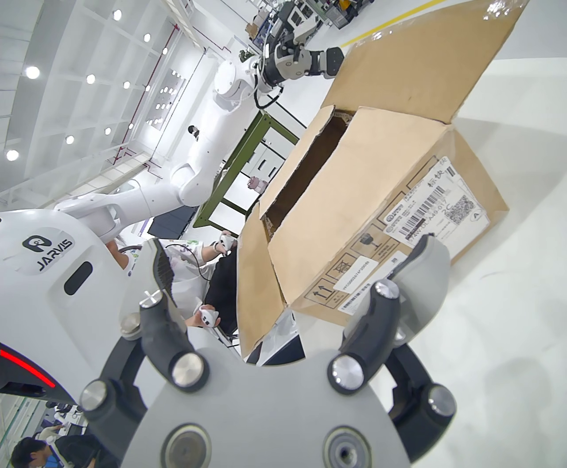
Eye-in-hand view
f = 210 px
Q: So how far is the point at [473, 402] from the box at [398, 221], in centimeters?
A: About 19.5 cm, straight-line.
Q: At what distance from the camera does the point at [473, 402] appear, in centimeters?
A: Approximately 17.9 cm.
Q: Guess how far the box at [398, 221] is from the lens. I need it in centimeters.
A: Close to 19.9 cm.
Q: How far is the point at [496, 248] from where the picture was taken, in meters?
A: 0.218 m.
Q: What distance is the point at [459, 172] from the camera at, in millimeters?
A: Its depth is about 179 mm.
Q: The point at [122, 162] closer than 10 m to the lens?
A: yes
